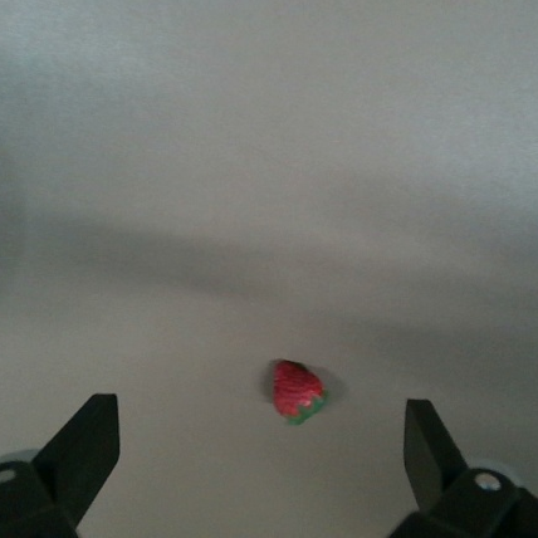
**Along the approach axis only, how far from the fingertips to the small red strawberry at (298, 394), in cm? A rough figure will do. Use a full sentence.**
The axial distance from the jaws to the small red strawberry at (298, 394) is 12 centimeters.

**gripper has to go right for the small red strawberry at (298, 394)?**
Yes.

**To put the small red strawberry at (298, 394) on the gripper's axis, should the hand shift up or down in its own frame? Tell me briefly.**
You'd move down.

